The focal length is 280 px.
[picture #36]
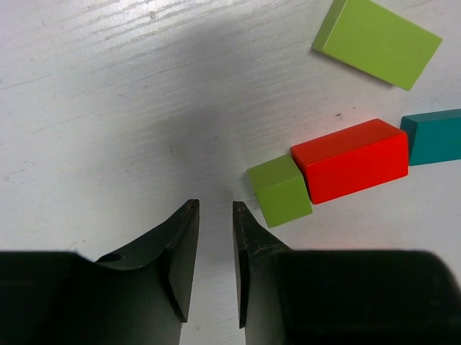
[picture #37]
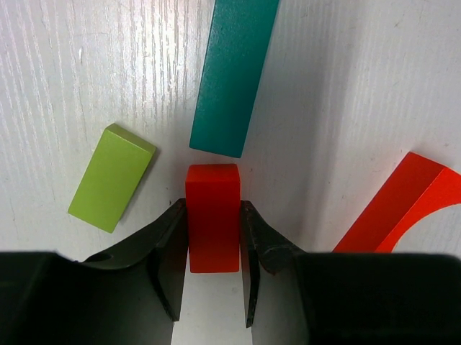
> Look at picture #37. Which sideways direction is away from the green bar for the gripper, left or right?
right
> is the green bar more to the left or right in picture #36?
right
